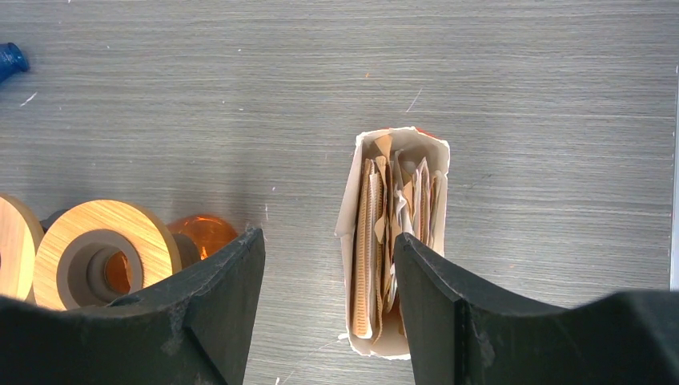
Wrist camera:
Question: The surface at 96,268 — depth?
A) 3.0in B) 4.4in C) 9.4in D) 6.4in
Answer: C)

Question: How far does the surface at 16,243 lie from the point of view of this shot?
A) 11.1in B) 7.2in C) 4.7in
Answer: A)

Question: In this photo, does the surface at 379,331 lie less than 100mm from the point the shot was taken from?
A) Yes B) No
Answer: B)

